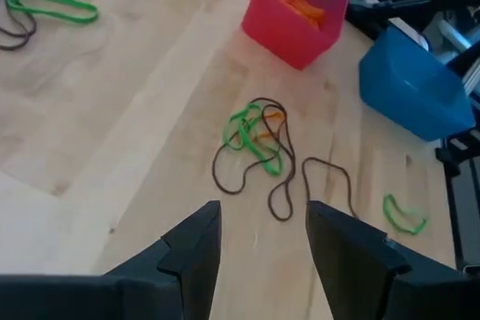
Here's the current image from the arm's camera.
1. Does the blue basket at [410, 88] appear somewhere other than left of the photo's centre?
yes
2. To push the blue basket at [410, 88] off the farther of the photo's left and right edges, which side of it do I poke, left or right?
right
